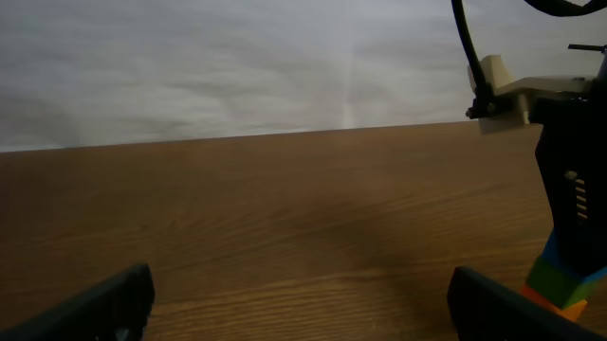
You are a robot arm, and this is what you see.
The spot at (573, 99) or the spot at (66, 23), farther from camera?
The spot at (66, 23)
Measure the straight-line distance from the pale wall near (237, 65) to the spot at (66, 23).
10.8 inches
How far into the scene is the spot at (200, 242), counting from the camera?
14.3 inches
